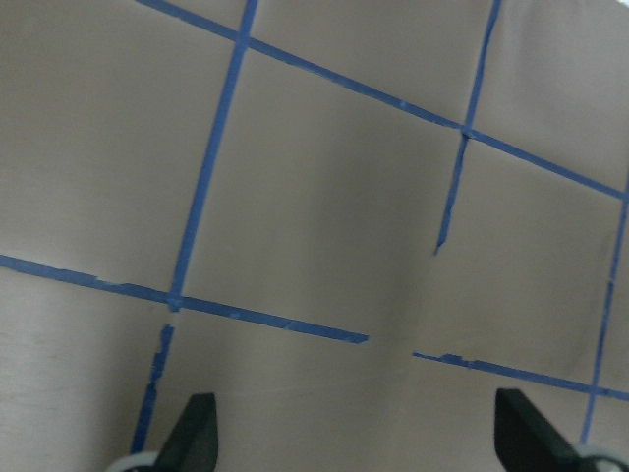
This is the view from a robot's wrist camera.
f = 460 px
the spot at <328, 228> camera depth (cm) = 43.6
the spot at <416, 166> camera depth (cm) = 46.5
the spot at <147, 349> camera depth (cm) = 38.5
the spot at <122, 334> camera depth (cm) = 37.9
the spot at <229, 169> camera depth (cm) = 40.6
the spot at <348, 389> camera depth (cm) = 44.2
